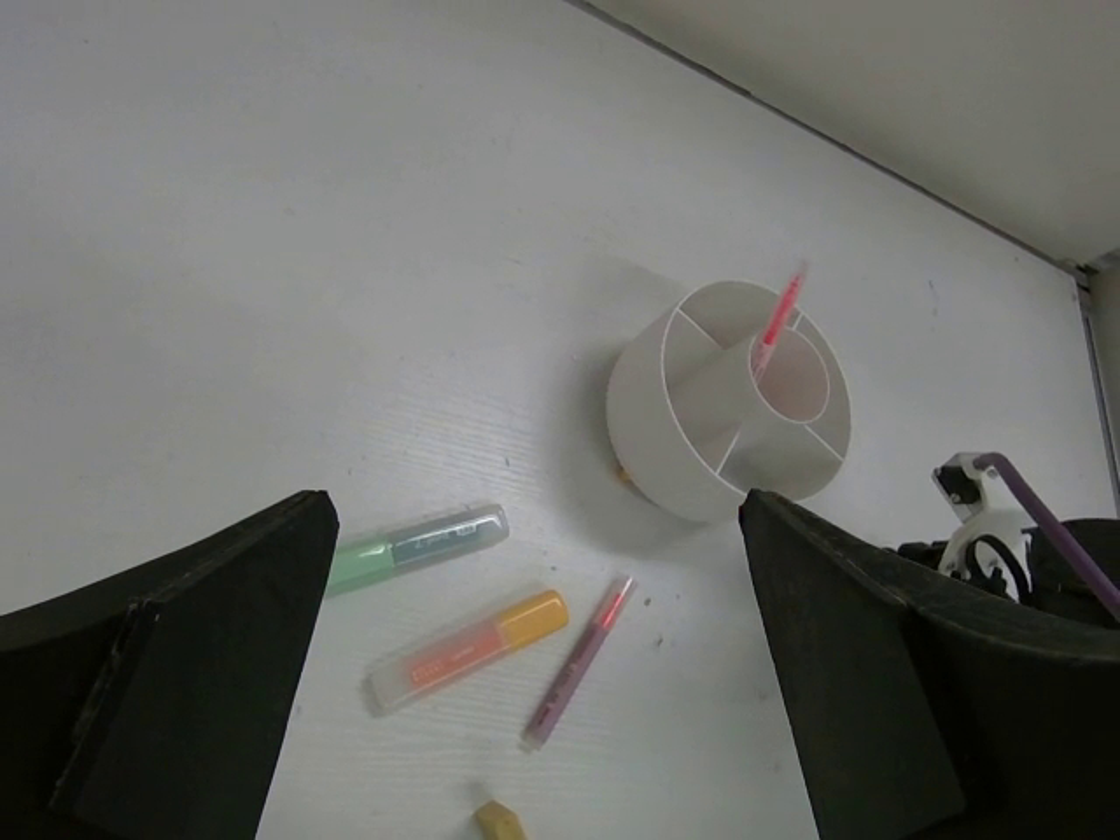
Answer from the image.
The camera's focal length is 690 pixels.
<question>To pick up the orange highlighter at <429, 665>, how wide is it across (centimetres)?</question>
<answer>2.5 cm wide.</answer>
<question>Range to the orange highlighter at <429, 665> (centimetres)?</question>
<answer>Around 37.0 cm.</answer>
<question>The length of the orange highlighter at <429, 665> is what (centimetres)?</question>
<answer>Roughly 11.8 cm.</answer>
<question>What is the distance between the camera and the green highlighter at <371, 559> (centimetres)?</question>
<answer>The camera is 37.0 cm from the green highlighter at <371, 559>.</answer>
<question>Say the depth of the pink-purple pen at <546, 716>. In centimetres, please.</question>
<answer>It's 39.6 cm away.</answer>
